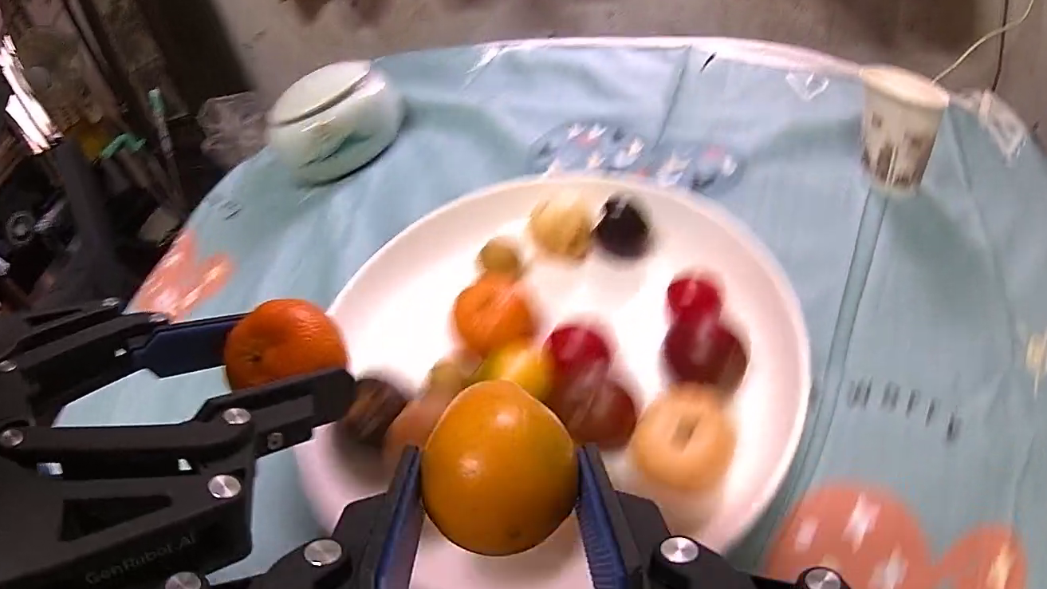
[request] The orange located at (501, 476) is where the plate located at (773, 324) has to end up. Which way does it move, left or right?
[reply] left
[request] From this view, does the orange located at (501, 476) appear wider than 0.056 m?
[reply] no
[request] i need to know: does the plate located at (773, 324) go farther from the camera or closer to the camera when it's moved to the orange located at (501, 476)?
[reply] closer
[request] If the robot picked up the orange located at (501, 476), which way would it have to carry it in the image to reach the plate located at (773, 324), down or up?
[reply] up
